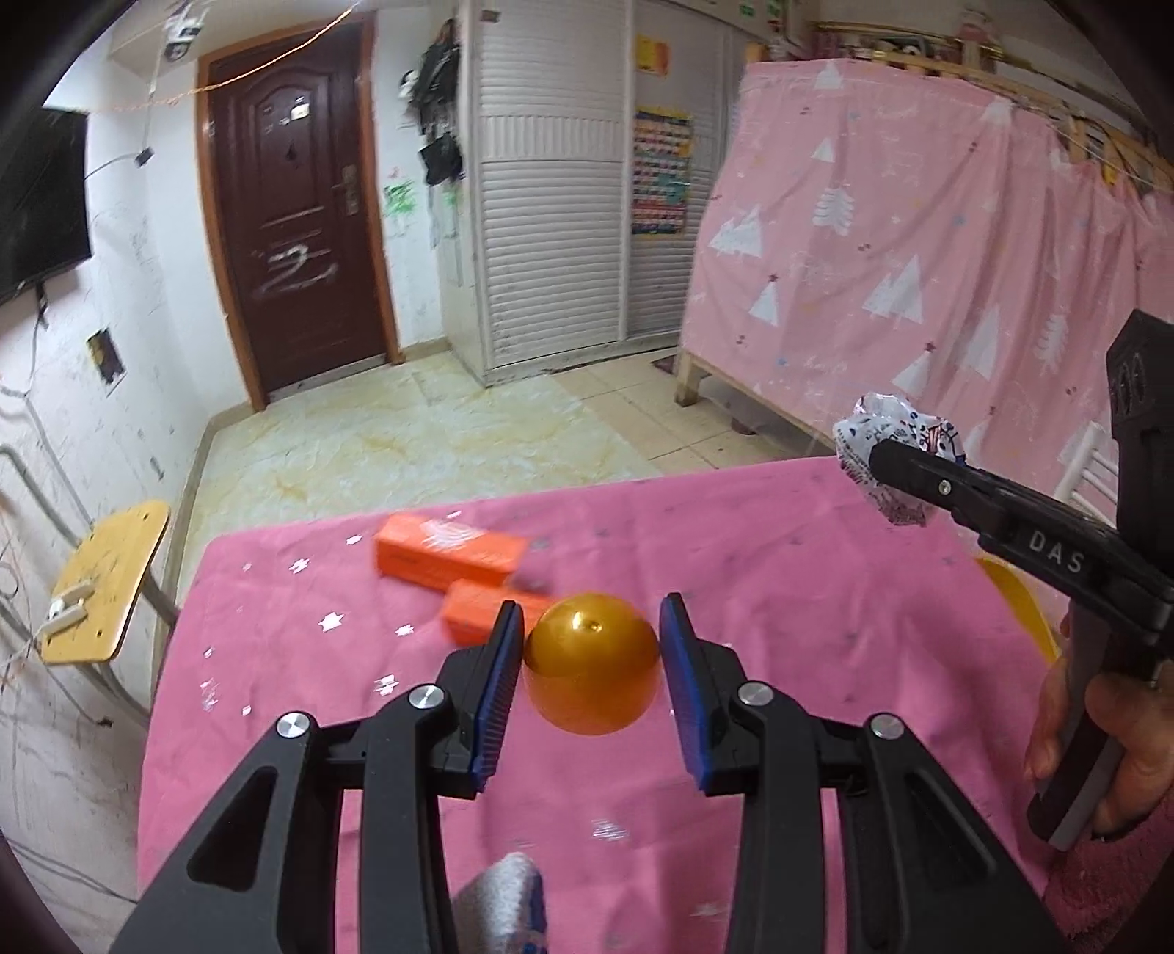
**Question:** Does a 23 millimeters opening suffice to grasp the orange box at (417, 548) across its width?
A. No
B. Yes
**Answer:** A

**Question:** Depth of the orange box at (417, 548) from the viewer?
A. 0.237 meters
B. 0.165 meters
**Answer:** A

